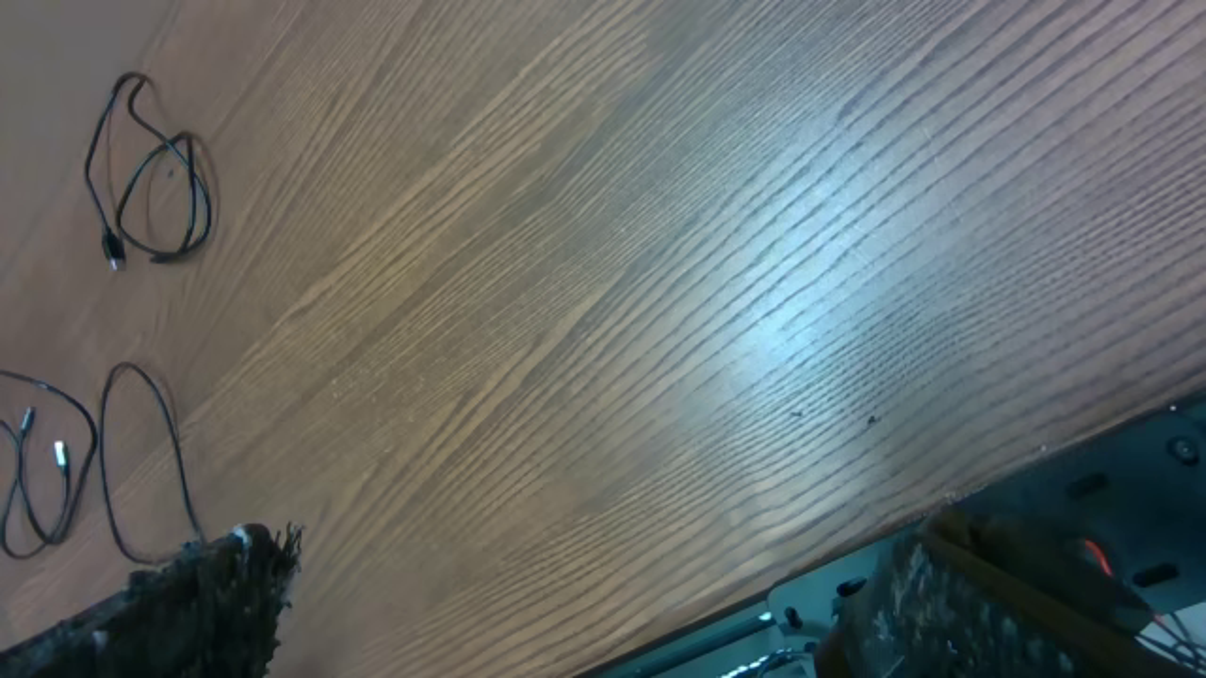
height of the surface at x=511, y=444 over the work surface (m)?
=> ~0.000 m
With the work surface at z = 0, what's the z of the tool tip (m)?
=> ~0.268 m
